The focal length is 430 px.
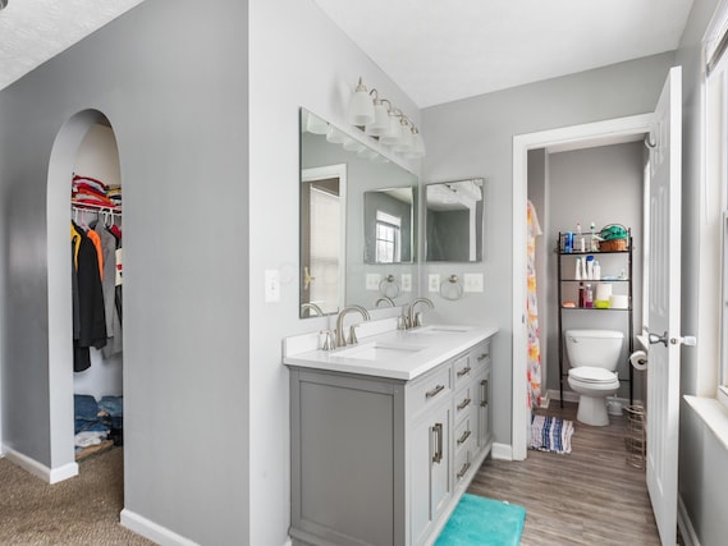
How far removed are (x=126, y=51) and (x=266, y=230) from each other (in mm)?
1192

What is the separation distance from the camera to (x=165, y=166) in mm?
1852

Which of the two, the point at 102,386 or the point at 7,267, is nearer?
the point at 7,267

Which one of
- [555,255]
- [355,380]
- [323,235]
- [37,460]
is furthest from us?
[555,255]

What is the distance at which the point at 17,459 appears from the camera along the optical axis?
2.68 meters

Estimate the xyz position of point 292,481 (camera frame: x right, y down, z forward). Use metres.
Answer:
(-0.31, 0.89, 1.82)

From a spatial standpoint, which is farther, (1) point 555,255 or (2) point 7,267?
(1) point 555,255

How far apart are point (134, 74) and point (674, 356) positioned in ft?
8.71

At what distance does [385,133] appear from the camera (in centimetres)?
241

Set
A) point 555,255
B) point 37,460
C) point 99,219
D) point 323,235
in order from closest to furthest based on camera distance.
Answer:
point 323,235
point 37,460
point 99,219
point 555,255

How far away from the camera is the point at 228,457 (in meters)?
1.66

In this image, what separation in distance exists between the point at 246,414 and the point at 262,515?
424 mm

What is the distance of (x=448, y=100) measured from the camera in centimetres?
304

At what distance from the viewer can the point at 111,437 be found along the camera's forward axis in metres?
2.97

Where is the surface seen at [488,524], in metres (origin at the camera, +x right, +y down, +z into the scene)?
(0.59, 1.21, 2.06)

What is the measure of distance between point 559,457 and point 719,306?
1540mm

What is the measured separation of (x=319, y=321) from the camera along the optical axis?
2043mm

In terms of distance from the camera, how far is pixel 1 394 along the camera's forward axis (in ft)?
9.16

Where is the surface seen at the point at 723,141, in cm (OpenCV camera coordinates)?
(144, -53, 173)

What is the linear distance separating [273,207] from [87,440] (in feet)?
7.53

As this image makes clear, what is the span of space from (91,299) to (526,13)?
10.0 feet

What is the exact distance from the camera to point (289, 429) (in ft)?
6.01

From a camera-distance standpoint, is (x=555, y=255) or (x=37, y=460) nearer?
(x=37, y=460)
